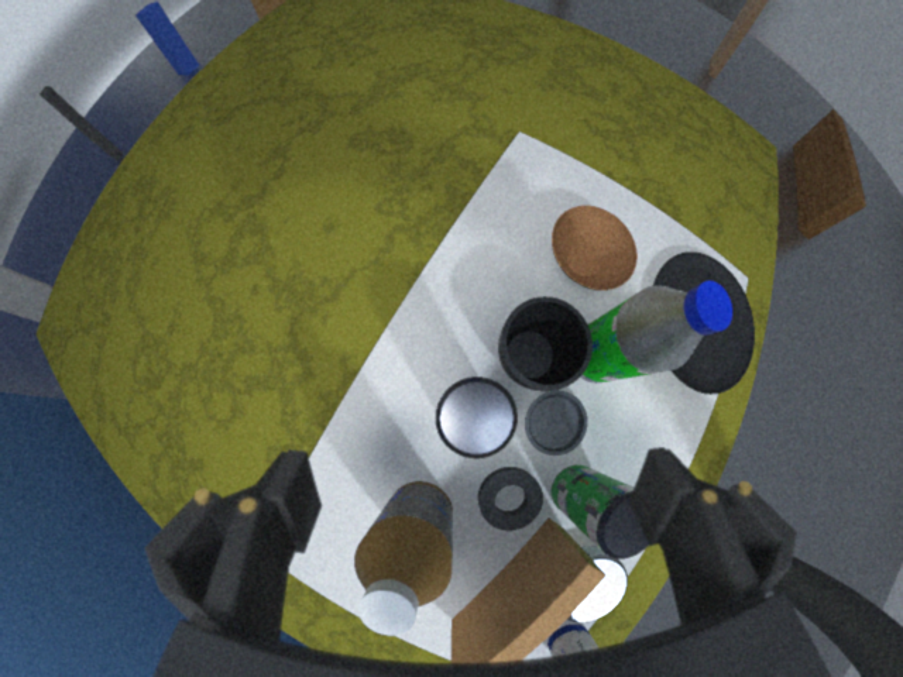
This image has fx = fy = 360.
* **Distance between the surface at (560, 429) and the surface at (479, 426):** 0.161 metres
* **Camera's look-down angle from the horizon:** 80 deg
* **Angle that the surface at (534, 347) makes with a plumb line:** 90 deg
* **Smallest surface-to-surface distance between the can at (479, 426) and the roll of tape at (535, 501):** 0.038 metres
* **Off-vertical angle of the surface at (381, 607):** 90 deg
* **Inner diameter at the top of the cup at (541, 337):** 0.069 metres
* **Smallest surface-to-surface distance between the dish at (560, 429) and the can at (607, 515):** 0.015 metres
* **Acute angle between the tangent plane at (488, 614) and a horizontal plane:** 90 deg
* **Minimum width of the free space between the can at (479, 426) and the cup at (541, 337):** 0.019 metres
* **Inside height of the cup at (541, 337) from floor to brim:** 0.073 metres
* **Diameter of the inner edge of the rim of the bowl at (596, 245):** 0.094 metres
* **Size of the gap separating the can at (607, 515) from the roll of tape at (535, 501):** 0.012 metres
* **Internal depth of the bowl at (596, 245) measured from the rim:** 0.041 metres
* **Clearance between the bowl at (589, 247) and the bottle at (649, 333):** 0.026 metres
